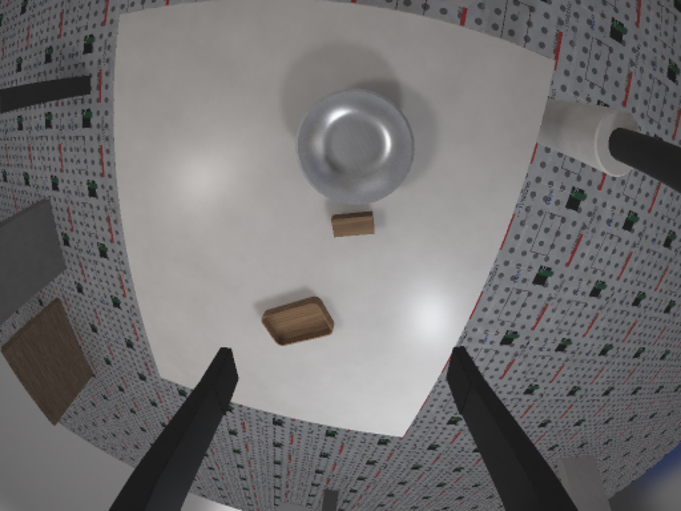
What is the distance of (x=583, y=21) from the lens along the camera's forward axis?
648 mm

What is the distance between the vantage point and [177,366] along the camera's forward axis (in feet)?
2.008

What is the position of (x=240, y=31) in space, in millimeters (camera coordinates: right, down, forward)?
(-119, -265, 304)

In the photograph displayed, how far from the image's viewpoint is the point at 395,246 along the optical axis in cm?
41.5

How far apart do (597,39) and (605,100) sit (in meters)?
0.221

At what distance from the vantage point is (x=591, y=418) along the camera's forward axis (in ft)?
5.074

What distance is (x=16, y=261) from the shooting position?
105.3 cm

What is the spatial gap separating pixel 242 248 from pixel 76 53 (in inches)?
54.93

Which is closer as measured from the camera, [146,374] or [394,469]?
[146,374]

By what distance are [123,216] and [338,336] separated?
40.9cm

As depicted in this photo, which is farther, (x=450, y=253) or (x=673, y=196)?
(x=673, y=196)

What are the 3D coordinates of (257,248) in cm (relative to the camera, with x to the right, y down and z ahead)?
(-11.7, -1.0, 44.2)

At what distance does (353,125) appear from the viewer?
0.345 m

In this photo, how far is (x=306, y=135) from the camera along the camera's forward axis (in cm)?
34.0

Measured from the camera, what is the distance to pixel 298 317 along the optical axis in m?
0.489

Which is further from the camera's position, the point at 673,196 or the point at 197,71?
the point at 673,196

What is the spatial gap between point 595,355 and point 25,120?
3.301m
